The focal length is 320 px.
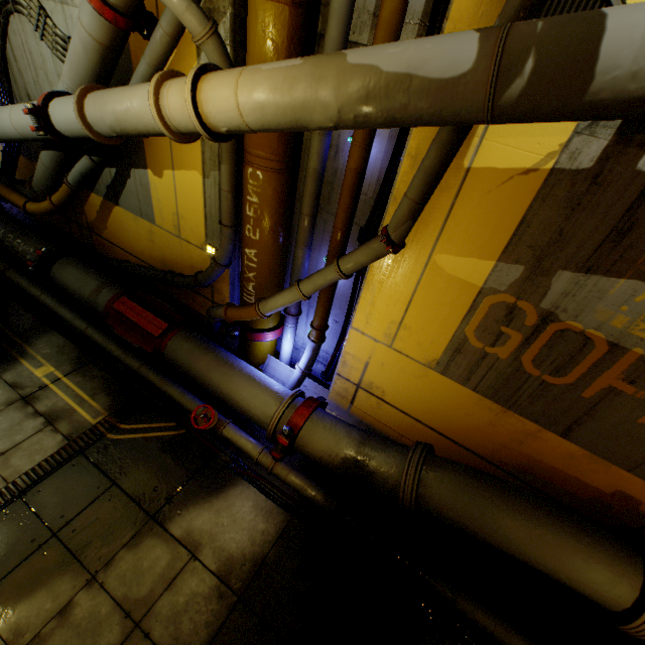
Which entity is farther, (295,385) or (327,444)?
(295,385)

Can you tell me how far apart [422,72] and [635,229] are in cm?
231

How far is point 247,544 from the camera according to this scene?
4.19 meters

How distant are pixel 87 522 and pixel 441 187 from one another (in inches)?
228

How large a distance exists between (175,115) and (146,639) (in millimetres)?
5381

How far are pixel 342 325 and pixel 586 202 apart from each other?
139 inches

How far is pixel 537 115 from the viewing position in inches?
75.1

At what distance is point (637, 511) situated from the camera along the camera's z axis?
3934 millimetres

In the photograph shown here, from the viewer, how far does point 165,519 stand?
4234 mm

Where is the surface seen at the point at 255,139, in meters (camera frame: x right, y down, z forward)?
(-0.81, -2.22, 3.91)

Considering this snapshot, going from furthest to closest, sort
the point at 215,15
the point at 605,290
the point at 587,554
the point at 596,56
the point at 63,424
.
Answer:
the point at 63,424, the point at 215,15, the point at 587,554, the point at 605,290, the point at 596,56

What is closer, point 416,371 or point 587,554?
point 587,554

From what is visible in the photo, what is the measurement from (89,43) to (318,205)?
133 inches

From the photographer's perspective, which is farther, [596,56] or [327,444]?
[327,444]

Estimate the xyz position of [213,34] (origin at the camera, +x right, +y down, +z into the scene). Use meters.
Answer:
(-1.16, -3.07, 3.44)

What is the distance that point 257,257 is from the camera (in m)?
4.86

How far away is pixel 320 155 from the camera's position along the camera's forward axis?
3939 mm

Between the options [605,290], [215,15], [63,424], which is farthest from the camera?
[63,424]

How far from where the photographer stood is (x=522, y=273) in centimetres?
335

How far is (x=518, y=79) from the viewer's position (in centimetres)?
180

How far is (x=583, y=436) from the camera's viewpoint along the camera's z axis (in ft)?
12.6

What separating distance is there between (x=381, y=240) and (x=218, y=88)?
6.67ft

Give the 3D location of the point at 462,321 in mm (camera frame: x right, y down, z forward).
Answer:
(1705, -6, 3939)
